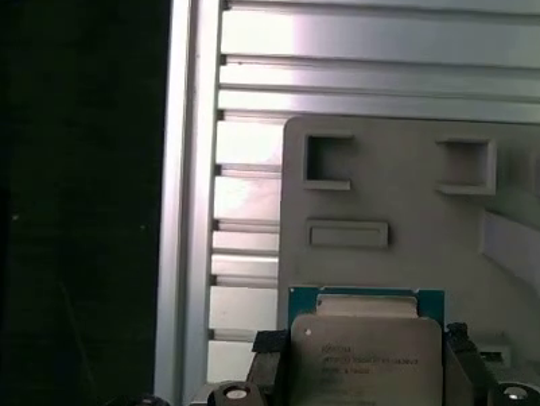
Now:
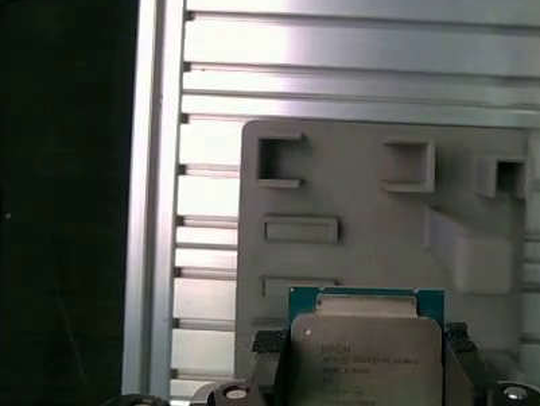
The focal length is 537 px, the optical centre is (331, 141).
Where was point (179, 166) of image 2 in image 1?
[215, 166]
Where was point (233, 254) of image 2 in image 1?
[274, 260]
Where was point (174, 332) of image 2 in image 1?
[210, 344]
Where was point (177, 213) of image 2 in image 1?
[213, 217]
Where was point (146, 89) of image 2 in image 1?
[180, 84]
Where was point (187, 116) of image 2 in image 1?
[224, 112]
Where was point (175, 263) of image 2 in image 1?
[211, 270]
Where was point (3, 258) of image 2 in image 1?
[10, 260]
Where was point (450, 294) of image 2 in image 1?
[506, 303]
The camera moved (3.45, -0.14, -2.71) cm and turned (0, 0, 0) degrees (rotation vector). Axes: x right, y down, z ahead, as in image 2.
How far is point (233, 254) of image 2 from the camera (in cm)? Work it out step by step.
Same point in image 1: (274, 260)
Lens distortion: small
Without the rotation = (274, 260) rotated by (0, 0, 0) degrees = (274, 260)
Shift in x = 274 - 233 = 41 px
Pixels from centre = 274 - 331 = -57 px
Depth = (focal length * move right - pixels from centre * move ahead) / shift = (537 * 3.45 - (-57) * (-2.71)) / 41 = (1852.65 - 154.47) / 41 = 1698.18 / 41 = 41.4 cm
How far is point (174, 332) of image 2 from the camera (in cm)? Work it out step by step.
Same point in image 1: (210, 344)
Lens distortion: small
Without the rotation = (210, 344) rotated by (0, 0, 0) degrees = (210, 344)
Shift in x = 210 - 174 = 36 px
Pixels from centre = 210 - 331 = -121 px
Depth = (focal length * move right - pixels from centre * move ahead) / shift = (537 * 3.45 - (-121) * (-2.71)) / 36 = (1852.65 - 327.91) / 36 = 1524.74 / 36 = 42.4 cm
